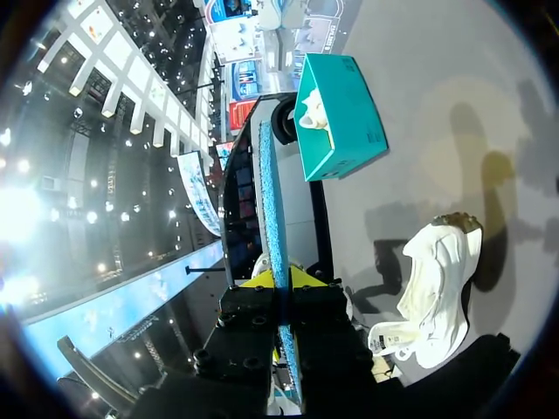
- How far is pixel 382,144 away from pixel 416,306?
A. 51 centimetres
B. 78 centimetres
C. 22 centimetres
D. 34 centimetres
- D.
- Along the viewing direction, how far away is pixel 188,181?
A. 140 centimetres
B. 297 centimetres
C. 66 centimetres
D. 630 centimetres
- D.
- camera to pixel 316,220 longer than camera to pixel 246,78?
A. No
B. Yes
- A.
- What depth would a depth sensor at the camera report for pixel 370,128?
A. 73 centimetres
B. 36 centimetres
- B.
- please estimate depth for pixel 271,94
A. 284 centimetres
B. 165 centimetres
- A.
